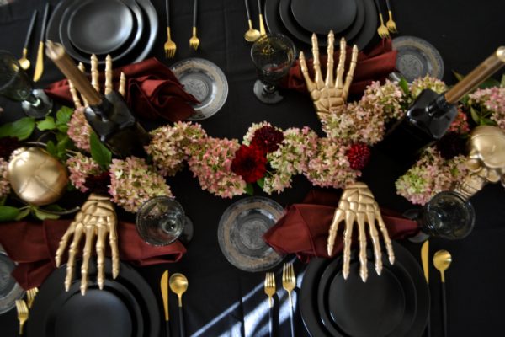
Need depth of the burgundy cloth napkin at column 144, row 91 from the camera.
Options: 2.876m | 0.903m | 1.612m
0.903m
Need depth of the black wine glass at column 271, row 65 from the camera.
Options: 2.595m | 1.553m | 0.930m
0.930m
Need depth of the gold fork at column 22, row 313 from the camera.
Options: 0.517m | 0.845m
0.845m
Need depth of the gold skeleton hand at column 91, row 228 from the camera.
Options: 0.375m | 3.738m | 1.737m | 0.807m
0.807m
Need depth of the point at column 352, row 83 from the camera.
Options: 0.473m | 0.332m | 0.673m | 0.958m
0.958m
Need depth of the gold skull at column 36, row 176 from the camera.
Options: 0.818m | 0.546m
0.818m
